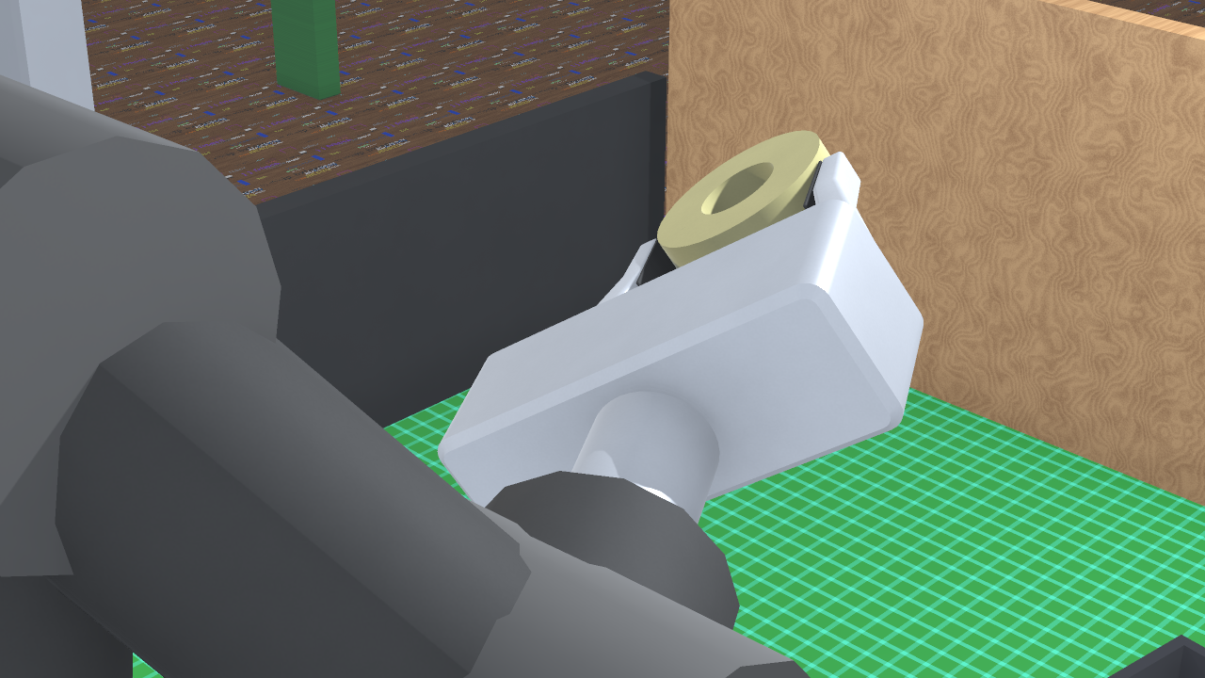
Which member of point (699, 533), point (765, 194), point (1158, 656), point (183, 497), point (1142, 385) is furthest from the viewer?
point (1142, 385)

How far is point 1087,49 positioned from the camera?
3.549ft

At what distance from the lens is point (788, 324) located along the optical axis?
56.7 centimetres

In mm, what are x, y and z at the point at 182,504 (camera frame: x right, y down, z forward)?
(-96, 38, 438)

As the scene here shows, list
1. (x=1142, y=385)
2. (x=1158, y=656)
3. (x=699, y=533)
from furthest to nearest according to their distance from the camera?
(x=1142, y=385) > (x=1158, y=656) > (x=699, y=533)

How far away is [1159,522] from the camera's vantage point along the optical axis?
1111mm

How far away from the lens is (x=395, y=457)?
468 mm

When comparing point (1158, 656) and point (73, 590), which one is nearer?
point (73, 590)

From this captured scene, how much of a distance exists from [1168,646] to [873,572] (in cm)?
17.0

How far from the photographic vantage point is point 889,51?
1180mm

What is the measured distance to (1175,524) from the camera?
1.110m

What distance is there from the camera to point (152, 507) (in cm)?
43.6

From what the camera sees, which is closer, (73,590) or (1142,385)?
(73,590)

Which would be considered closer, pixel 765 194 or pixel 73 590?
pixel 73 590

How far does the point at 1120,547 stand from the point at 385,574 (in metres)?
0.730

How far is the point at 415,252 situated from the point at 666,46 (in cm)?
318.2

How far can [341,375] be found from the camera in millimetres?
1210

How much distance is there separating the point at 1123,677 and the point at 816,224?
44.5 centimetres

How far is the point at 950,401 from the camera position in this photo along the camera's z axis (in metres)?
1.237

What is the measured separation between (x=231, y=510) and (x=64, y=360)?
5.0 cm

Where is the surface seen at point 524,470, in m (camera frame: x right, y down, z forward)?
(-0.025, 0.043, 0.623)

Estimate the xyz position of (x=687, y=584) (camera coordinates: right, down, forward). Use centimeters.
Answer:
(2.2, 6.5, 50.6)

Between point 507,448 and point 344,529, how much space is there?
0.176m
